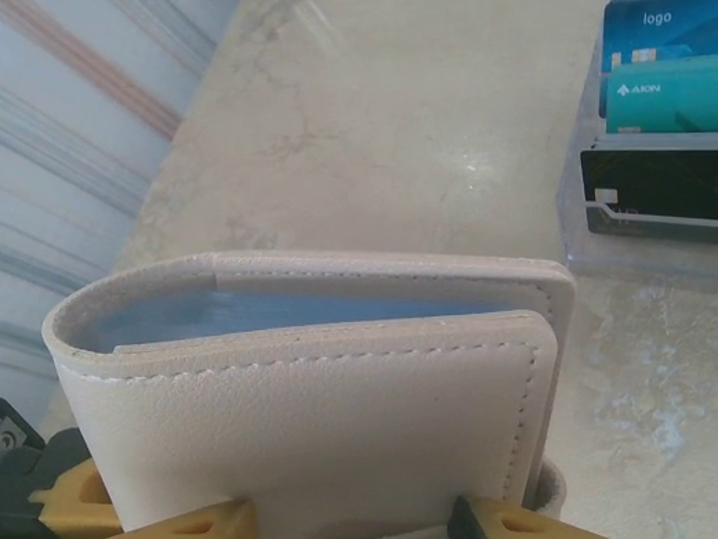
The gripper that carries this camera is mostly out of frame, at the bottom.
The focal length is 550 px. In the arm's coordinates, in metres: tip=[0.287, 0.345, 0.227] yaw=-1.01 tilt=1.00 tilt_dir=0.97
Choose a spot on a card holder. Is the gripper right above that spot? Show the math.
Card holder: at (316, 373)
Where the gripper would land: (358, 524)
Offset right in the image ≈ 0.011 m, after correcting for the viewing angle (in raw pixels, the point is left of the landing spot)
Offset up in the image ≈ 0.016 m
Image right, in the arm's axes = (cos(yaw), sin(yaw)) = (cos(-1.01), sin(-1.01)) = (0.532, -0.847)
Image up, in the arm's axes = (-sin(yaw), cos(yaw)) = (0.847, 0.532)
Move = offset right × image right + offset up × image up = 0.011 × (0.532, -0.847) + 0.016 × (0.847, 0.532) = (0.019, -0.001) m
Goal = tip + move = (0.287, 0.345) + (0.019, -0.001) = (0.306, 0.344) m
Distance to move = √(0.019² + (-0.001)²) = 0.019 m
Lined up (within 0.02 m)? 0.019 < 0.02, so yes
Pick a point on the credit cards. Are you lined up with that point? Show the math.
Credit cards: at (703, 102)
Where the gripper would land: (358, 524)
Offset right in the image ≈ 0.087 m
Offset up in the image ≈ 0.187 m
Image right, in the arm's axes = (cos(yaw), sin(yaw)) = (cos(-1.01), sin(-1.01)) = (0.532, -0.847)
Image up, in the arm's axes = (-sin(yaw), cos(yaw)) = (0.847, 0.532)
Move = offset right × image right + offset up × image up = 0.087 × (0.532, -0.847) + 0.187 × (0.847, 0.532) = (0.205, 0.026) m
Goal = tip + move = (0.287, 0.345) + (0.205, 0.026) = (0.492, 0.371) m
Distance to move = √(0.205² + 0.026²) = 0.207 m
Lined up (within 0.02 m)? 0.207 ≥ 0.02, so no
